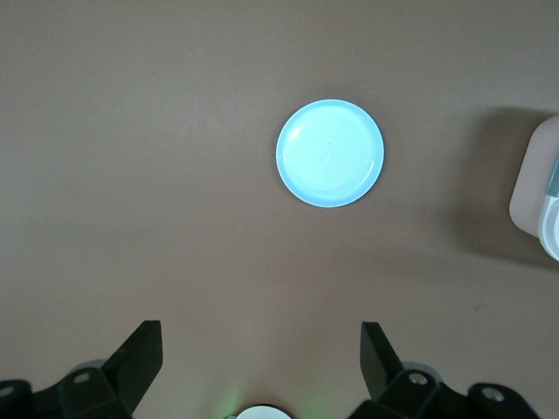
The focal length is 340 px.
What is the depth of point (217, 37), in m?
0.596
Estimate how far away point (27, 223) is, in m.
0.707
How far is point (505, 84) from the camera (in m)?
0.553
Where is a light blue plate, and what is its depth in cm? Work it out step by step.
Location: (330, 147)
Opposite edges: (330, 99), (330, 207)
Size in the image = 207 - 99 = 108 px
True size ≈ 18.6 cm
Distance = focal length × true size / size in the image = 340 × 18.6 / 108 = 58.6 cm
